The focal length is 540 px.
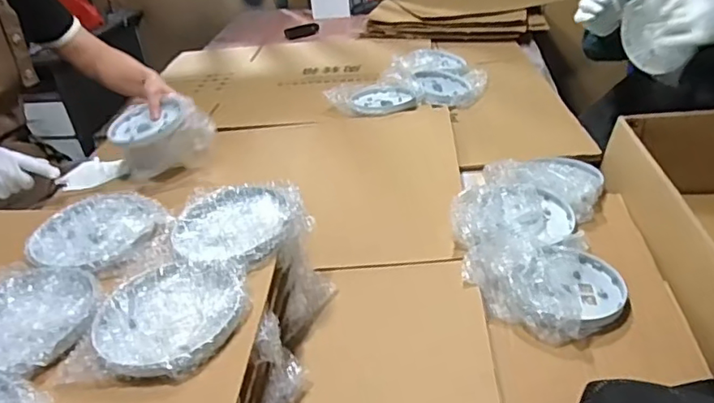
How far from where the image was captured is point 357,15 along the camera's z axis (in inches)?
68.90

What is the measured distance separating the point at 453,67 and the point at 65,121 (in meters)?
1.174

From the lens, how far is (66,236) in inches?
25.30

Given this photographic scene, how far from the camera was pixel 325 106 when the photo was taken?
114.0 centimetres

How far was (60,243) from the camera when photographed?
631mm

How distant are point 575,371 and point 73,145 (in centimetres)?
158.7

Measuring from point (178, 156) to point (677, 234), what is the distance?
0.785 meters

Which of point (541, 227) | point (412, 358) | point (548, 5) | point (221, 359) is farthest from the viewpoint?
point (548, 5)

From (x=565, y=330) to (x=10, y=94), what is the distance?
1009mm

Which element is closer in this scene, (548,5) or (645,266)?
(645,266)

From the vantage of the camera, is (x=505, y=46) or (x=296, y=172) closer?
(x=296, y=172)

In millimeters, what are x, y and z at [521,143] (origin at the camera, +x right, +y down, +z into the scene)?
(289, -102, 958)

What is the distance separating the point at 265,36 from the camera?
168.3 cm

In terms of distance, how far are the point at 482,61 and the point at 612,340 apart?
85.2cm

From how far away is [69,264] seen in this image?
0.585m

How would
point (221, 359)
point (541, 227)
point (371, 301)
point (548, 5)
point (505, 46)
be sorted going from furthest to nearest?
point (548, 5) → point (505, 46) → point (541, 227) → point (371, 301) → point (221, 359)

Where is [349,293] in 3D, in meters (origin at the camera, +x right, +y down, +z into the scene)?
(-0.010, 0.117, 0.689)

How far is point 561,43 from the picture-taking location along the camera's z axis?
1.783m

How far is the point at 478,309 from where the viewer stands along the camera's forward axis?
63.5 cm

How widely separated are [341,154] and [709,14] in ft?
2.000

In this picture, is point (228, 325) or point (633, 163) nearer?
point (228, 325)

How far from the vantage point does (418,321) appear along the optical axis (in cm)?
64.9

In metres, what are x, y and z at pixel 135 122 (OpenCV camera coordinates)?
(-0.389, -0.139, 0.959)
